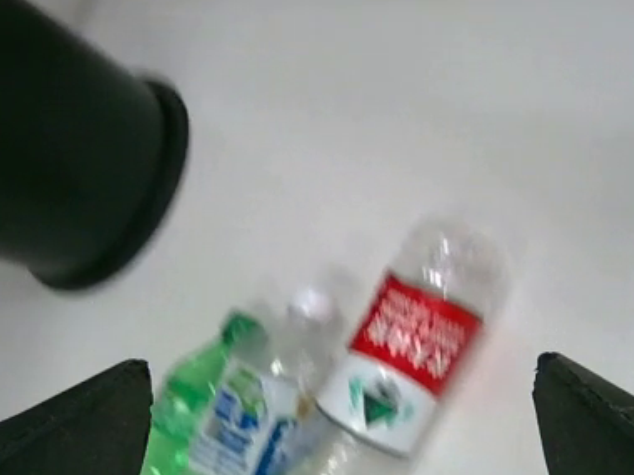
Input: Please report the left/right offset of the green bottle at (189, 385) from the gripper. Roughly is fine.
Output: Roughly 11 cm to the left for the green bottle at (189, 385).
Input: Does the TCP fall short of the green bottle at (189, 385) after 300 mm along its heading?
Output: No.
